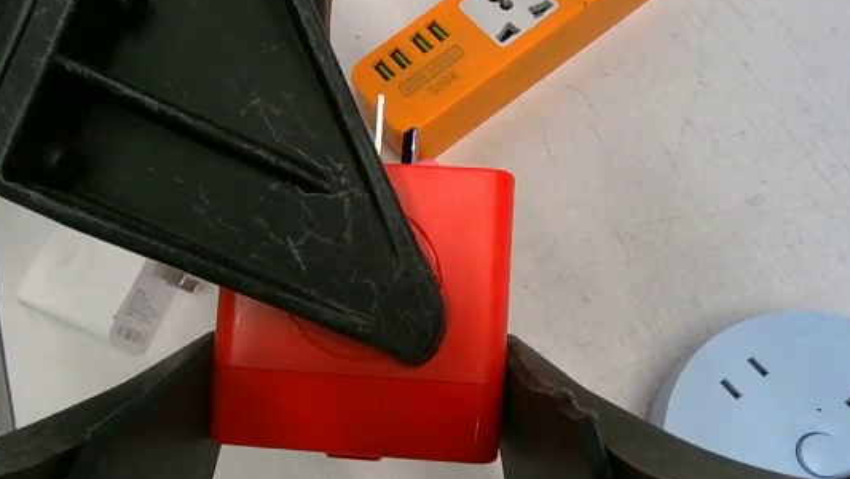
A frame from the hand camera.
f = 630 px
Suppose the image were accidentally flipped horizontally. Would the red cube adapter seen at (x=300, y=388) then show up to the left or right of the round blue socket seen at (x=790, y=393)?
right
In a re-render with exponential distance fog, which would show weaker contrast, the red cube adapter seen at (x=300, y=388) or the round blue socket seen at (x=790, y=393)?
the round blue socket
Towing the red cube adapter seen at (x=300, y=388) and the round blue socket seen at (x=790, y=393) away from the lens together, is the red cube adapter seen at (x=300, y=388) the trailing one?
yes
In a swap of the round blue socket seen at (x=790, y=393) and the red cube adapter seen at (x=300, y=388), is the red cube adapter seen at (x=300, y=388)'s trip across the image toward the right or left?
right
